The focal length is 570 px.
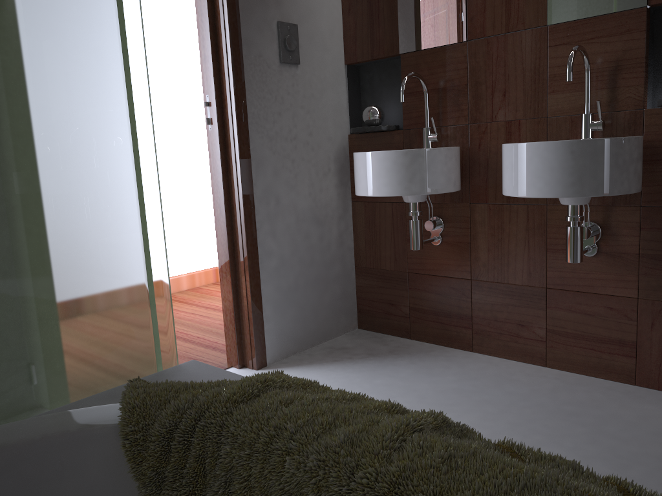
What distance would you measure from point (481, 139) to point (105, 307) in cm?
165

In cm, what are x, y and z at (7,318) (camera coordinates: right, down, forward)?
(-54, 12, 96)

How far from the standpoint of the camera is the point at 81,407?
3.30 ft

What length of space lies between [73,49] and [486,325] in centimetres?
188

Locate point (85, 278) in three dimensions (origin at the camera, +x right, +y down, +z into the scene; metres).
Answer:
(-0.45, 0.06, 1.05)

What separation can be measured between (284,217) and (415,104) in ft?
2.41

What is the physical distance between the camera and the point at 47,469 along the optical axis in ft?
2.72

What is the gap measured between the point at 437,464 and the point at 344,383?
1568 mm

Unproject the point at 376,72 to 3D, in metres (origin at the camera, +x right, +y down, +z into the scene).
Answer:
(0.21, -0.82, 2.68)

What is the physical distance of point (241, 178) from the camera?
2.25 meters

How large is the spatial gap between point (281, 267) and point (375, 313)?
0.58 meters

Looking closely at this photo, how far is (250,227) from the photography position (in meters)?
2.30

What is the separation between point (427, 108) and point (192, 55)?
85.0 inches

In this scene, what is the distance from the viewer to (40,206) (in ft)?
3.22

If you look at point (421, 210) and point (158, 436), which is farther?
point (421, 210)

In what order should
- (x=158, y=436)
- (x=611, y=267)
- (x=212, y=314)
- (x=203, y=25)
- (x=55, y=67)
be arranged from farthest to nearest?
1. (x=212, y=314)
2. (x=203, y=25)
3. (x=611, y=267)
4. (x=55, y=67)
5. (x=158, y=436)

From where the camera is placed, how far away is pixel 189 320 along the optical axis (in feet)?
10.4

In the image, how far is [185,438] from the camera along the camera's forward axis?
80 cm

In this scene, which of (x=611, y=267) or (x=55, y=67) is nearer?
(x=55, y=67)

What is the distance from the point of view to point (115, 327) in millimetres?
1100

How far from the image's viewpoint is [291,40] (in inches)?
93.3

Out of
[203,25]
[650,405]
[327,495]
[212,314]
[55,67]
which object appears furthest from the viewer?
[212,314]

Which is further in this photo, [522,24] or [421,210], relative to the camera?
[421,210]
